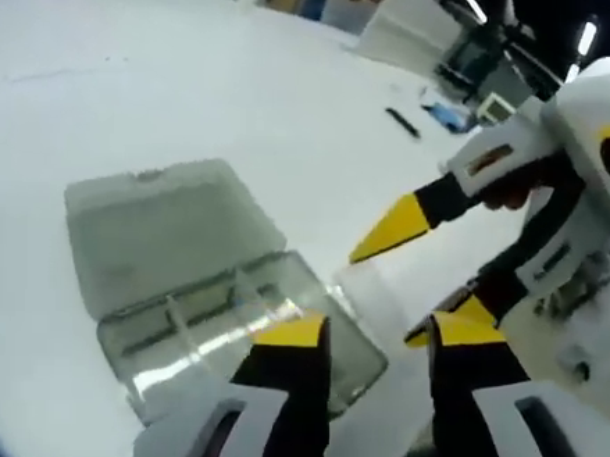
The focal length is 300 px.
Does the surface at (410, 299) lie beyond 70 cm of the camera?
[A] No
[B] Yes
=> A
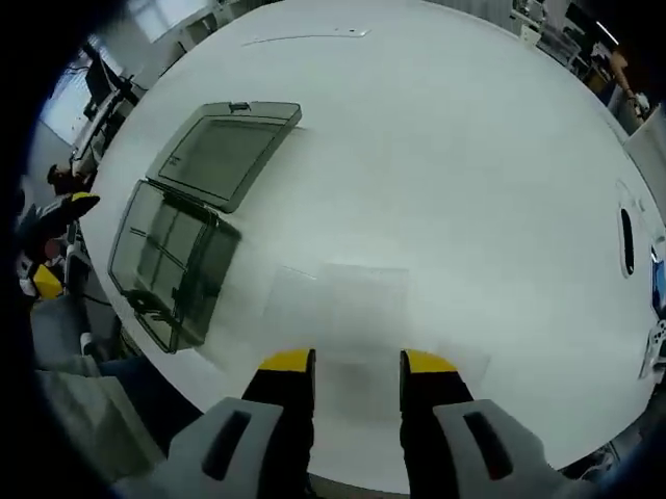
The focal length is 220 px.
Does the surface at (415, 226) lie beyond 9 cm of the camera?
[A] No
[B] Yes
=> B
